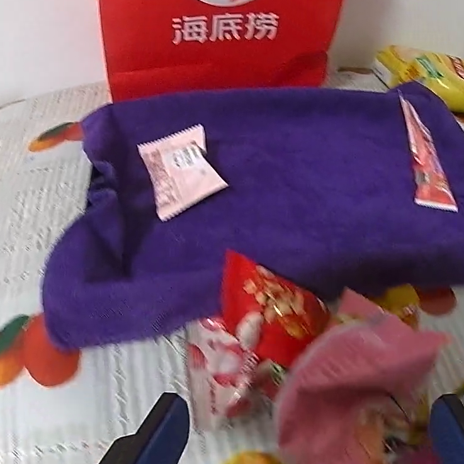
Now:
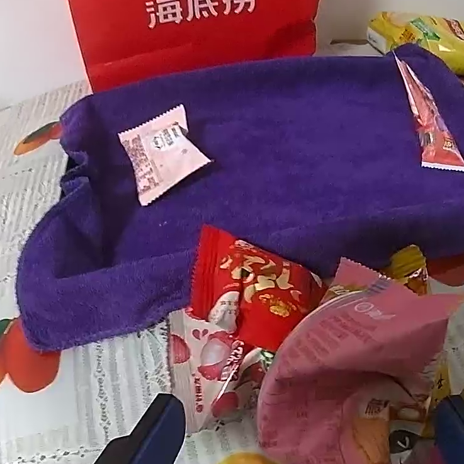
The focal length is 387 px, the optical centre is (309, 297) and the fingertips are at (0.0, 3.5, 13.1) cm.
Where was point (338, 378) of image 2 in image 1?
[346, 392]
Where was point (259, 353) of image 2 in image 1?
[270, 365]
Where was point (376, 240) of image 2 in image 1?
[375, 273]
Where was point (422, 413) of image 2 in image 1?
[409, 424]
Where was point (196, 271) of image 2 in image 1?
[223, 292]
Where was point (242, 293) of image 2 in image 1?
[264, 314]
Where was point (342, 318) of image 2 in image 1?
[352, 345]
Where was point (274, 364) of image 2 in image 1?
[292, 377]
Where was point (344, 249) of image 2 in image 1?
[347, 280]
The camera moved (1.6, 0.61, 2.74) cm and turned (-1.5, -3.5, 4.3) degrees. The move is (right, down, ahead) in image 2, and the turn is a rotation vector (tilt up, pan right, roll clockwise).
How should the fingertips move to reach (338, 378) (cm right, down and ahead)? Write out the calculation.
In image 1: (346, 392)
Lens distortion: small
Corrected for the turn = (346, 392) rotated by (1.5, 3.5, -4.3) degrees = (376, 378)
Disparity in x = 376 - 338 = 38 px
Pixels from centre = 376 - 309 = 67 px
Depth = (focal length * move right - pixels from centre * move ahead) / disparity = (387 * 1.6 - 67 * 2.74) / 38 = (619.2 - 183.58) / 38 = 435.62 / 38 = 11.5 cm
Right of the camera = (x - centre x) * depth / focal length = (338 - 309) * 11.5 / 387 = 0.9 cm
Down from the camera = (y - centre y) * depth / focal length = (378 - 297) * 11.5 / 387 = 2.4 cm
Offset = (right, down, depth) - fingertips = (0.9, 2.4, 11.5) - (0.0, 3.5, 13.1) = (0.9, -1.1, -1.6) cm
Between the fingers? maybe
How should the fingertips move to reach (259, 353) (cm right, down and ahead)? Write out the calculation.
In image 1: (270, 365)
Lens distortion: small
Corrected for the turn = (270, 365) rotated by (1.5, 3.5, -4.3) degrees = (299, 356)
Disparity in x = 299 - 259 = 40 px
Pixels from centre = 299 - 309 = -10 px
Depth = (focal length * move right - pixels from centre * move ahead) / disparity = (387 * 1.6 - (-10) * 2.74) / 40 = (619.2 - (-27.4)) / 40 = 646.6 / 40 = 16.2 cm
Right of the camera = (x - centre x) * depth / focal length = (259 - 309) * 16.2 / 387 = -2.1 cm
Down from the camera = (y - centre y) * depth / focal length = (353 - 297) * 16.2 / 387 = 2.3 cm
Offset = (right, down, depth) - fingertips = (-2.1, 2.3, 16.2) - (0.0, 3.5, 13.1) = (-2.1, -1.2, 3.1) cm
Between the fingers? no
